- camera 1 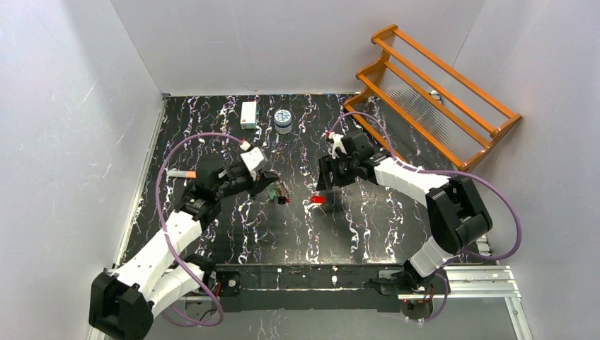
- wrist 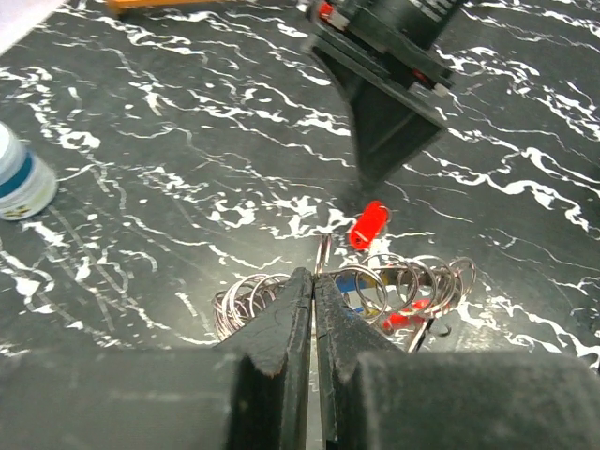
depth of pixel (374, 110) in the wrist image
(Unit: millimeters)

about 257 mm

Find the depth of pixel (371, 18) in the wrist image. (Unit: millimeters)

about 225 mm

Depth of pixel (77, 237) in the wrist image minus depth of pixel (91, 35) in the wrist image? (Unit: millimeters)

about -125 mm

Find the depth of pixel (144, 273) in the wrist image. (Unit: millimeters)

about 361 mm

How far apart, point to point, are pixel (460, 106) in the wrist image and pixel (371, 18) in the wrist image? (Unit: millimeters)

about 239 mm

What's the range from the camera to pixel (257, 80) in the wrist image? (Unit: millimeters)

about 457 mm

